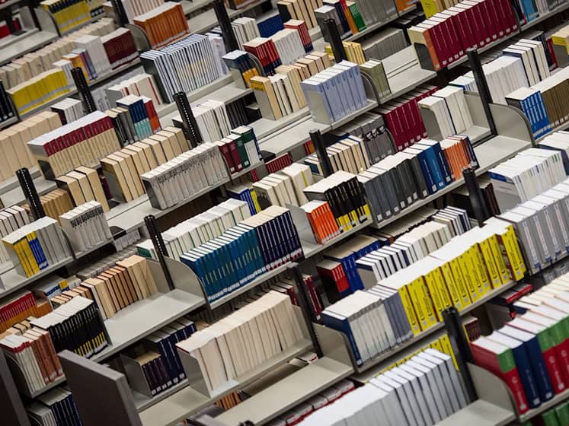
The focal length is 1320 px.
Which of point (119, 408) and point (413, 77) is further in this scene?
point (413, 77)

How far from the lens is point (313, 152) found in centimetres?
1059

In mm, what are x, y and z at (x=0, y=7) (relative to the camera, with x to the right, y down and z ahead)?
(-2771, -2003, 12909)

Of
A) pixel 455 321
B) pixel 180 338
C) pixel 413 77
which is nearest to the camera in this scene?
pixel 455 321

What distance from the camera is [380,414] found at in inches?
278

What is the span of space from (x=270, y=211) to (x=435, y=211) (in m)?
1.25

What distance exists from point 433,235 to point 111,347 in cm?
224

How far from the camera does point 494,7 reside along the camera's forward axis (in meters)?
10.5

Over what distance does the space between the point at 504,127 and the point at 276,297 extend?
8.42ft

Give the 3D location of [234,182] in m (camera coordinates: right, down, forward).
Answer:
(-0.39, -0.24, 10.25)

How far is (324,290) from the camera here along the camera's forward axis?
9.40 metres

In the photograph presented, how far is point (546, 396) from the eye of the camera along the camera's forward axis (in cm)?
703

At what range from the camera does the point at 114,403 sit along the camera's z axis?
23.8 ft

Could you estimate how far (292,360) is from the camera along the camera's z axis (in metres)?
8.35

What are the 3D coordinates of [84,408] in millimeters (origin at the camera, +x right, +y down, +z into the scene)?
(-1164, 1140, 7708)

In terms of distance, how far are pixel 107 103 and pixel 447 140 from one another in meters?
3.70

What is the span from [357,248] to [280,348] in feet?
4.48

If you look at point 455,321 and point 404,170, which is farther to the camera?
point 404,170

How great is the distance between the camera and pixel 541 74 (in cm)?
1012

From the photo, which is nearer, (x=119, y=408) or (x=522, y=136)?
(x=119, y=408)

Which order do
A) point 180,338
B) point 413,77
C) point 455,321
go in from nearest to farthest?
point 455,321 → point 180,338 → point 413,77

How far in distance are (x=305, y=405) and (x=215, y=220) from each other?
168cm

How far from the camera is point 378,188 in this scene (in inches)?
359
